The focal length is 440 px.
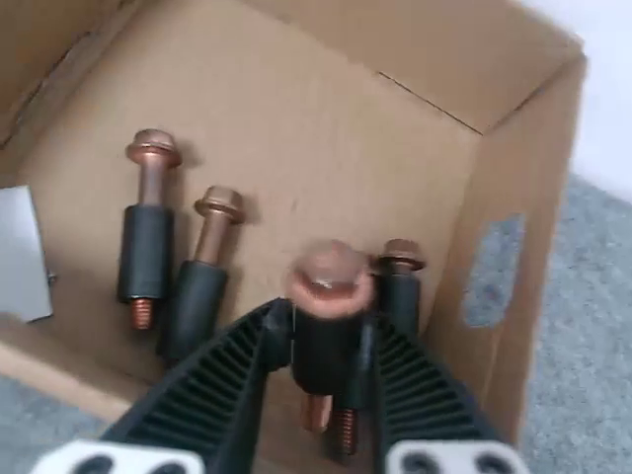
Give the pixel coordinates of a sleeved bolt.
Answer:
(331, 277)

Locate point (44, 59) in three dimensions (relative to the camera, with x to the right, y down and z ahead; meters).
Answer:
(-0.103, -0.065, 0.163)

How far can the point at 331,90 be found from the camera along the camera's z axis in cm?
22.5

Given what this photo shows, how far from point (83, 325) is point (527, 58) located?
22.0cm

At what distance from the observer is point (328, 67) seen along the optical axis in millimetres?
228

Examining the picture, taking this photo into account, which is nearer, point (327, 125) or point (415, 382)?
point (415, 382)

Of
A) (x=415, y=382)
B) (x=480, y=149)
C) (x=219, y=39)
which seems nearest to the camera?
(x=415, y=382)

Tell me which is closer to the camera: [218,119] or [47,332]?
[47,332]

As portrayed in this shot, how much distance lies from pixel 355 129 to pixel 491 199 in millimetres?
73

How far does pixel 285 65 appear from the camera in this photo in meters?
0.22

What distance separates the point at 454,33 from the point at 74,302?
0.20 meters

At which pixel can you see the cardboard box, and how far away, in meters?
(513, 178), 0.203 meters

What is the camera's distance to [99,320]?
16.2 centimetres

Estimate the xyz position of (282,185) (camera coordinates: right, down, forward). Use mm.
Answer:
(-19, -24, 200)

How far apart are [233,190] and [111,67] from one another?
0.08 m

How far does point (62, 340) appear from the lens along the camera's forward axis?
0.16 metres

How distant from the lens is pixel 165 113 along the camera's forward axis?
0.19 meters

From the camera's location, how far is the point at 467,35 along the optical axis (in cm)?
21.1

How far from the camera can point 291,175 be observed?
20.3 centimetres
